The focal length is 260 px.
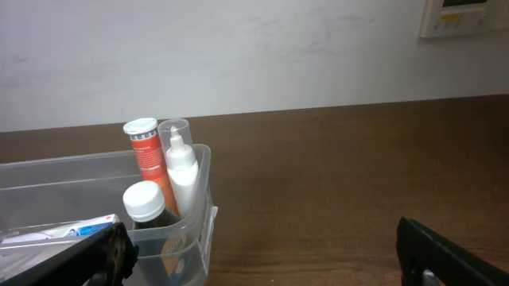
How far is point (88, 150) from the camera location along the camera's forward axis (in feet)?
1.735

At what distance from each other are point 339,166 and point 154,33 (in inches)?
18.31

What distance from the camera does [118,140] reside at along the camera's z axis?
1.827ft

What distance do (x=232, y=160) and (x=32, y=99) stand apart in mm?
561

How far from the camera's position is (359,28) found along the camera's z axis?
52.9 cm

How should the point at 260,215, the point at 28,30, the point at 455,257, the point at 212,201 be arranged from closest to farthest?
the point at 455,257, the point at 260,215, the point at 212,201, the point at 28,30

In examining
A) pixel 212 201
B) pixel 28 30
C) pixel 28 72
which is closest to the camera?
pixel 212 201

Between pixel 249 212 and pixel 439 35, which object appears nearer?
pixel 249 212

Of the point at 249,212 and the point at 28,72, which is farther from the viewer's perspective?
the point at 28,72

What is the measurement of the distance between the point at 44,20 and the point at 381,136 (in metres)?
0.729

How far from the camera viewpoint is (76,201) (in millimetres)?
360

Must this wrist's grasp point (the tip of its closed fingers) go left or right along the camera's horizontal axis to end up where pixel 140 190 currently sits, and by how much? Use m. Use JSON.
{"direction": "left", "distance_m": 0.095}

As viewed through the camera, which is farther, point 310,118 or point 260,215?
point 310,118

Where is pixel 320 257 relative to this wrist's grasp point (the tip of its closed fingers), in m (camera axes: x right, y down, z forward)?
(0.072, 0.087, 0.175)

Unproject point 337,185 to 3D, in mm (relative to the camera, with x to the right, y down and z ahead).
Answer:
(121, 62, 365)

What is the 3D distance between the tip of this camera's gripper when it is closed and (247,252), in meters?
0.209

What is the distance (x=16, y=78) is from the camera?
609 millimetres

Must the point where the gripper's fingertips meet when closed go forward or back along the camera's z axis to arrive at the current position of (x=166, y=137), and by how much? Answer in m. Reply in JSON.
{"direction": "forward", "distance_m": 0.159}

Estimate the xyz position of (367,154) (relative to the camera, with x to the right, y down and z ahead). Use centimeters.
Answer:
(19.0, 2.1, 42.6)

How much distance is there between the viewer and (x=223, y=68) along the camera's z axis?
22.90 inches

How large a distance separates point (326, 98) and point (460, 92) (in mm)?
303

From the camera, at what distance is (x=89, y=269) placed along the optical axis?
6.8cm

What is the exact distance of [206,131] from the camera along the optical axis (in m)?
0.556

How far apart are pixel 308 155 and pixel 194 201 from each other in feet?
0.841

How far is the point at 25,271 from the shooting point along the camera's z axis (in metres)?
0.060

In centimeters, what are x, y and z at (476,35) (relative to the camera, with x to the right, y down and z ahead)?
(46.1, -21.8, 52.5)

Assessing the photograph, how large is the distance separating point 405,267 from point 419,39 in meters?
0.599
